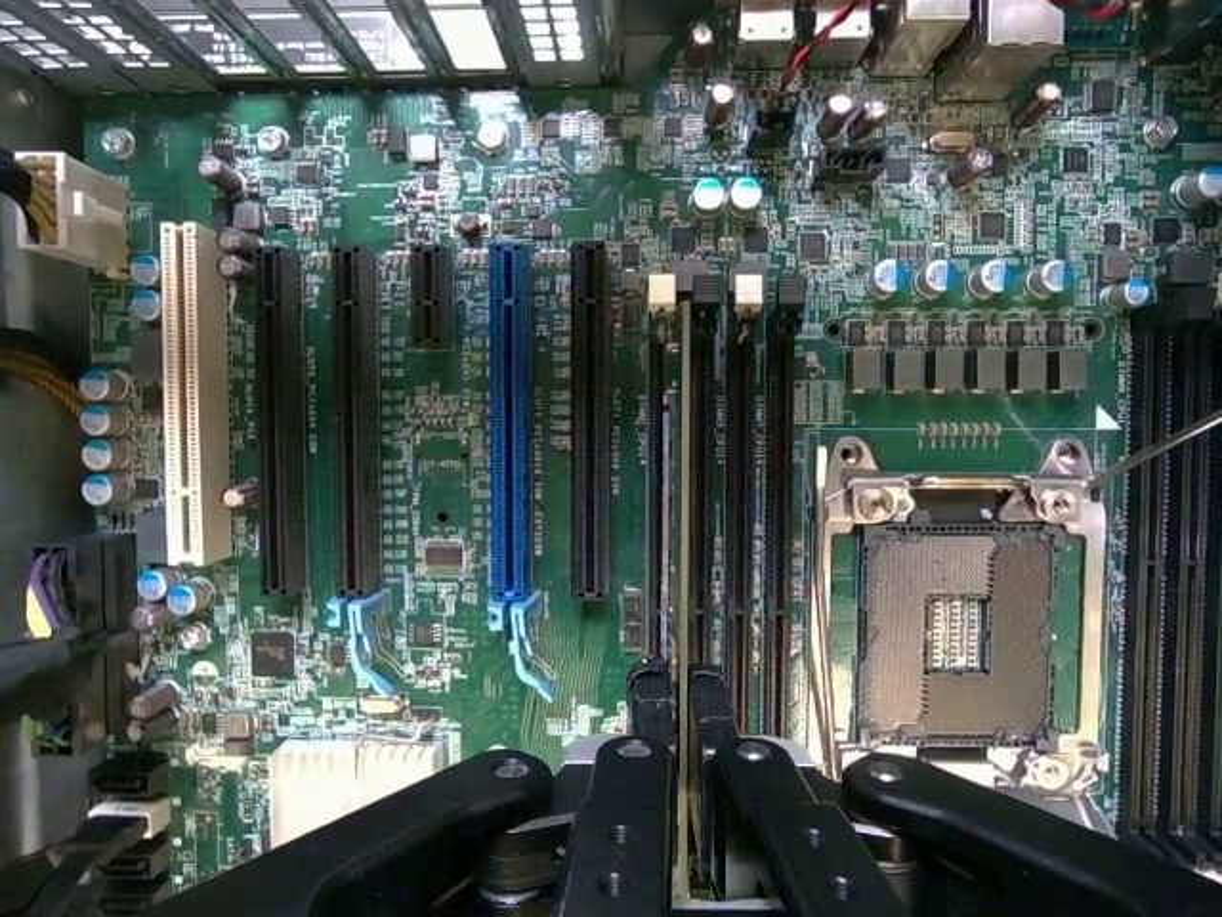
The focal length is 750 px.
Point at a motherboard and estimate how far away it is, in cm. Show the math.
Position in the image: (499, 396)
Opposite edges: (89, 476), (1134, 411)
Size in the image = sqrt((1134 - 89)**2 + (476 - 411)**2) = 1047 px
Real size ~ 27.2 cm
Depth = focal length * real size / size in the image = 750 * 27.2 / 1047 = 19.5 cm
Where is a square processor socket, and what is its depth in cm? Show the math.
Position in the image: (957, 597)
Opposite edges: (956, 744), (962, 526)
Size in the image = sqrt((962 - 956)**2 + (744 - 526)**2) = 218 px
Real size ~ 5.7 cm
Depth = focal length * real size / size in the image = 750 * 5.7 / 218 = 19.6 cm
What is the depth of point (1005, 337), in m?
0.192
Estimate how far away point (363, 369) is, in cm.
19.6
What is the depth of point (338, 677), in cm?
20.2
